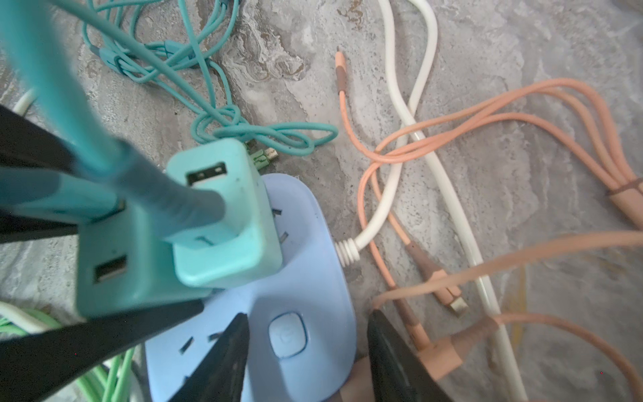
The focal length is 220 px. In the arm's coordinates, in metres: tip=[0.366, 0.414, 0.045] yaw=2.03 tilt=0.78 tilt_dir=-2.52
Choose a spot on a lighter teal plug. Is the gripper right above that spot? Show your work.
Lighter teal plug: at (226, 251)
Going straight down, the gripper lands at: (304, 323)
Gap right in the picture ≈ -0.014 m
Gap up in the picture ≈ 0.025 m
Picture right, in the arm's axes = (cos(yaw), sin(yaw)) = (cos(2.03), sin(2.03)) = (-0.443, 0.896)
Picture up, in the arm's axes = (-sin(yaw), cos(yaw)) = (-0.896, -0.443)
Move = gap right × picture right + gap up × picture up = -0.014 × (-0.443, 0.896) + 0.025 × (-0.896, -0.443) = (-0.016, -0.024) m
Goal = tip + move = (0.366, 0.414) + (-0.016, -0.024) = (0.350, 0.390) m
Distance to move = √((-0.016)² + (-0.024)²) = 0.029 m
Lined up (within 0.02 m)? 0.029 ≥ 0.02, so no
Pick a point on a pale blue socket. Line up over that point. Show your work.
Pale blue socket: at (305, 244)
Going straight down, the gripper lands at: (304, 323)
Gap right in the picture ≈ 0.001 m
Gap up in the picture ≈ 0.031 m
Picture right, in the arm's axes = (cos(yaw), sin(yaw)) = (cos(2.03), sin(2.03)) = (-0.443, 0.896)
Picture up, in the arm's axes = (-sin(yaw), cos(yaw)) = (-0.896, -0.443)
Move = gap right × picture right + gap up × picture up = 0.001 × (-0.443, 0.896) + 0.031 × (-0.896, -0.443) = (-0.028, -0.013) m
Goal = tip + move = (0.366, 0.414) + (-0.028, -0.013) = (0.338, 0.401) m
Distance to move = √((-0.028)² + (-0.013)²) = 0.031 m
Lined up to begin with (within 0.02 m)? 0.031 ≥ 0.02, so no
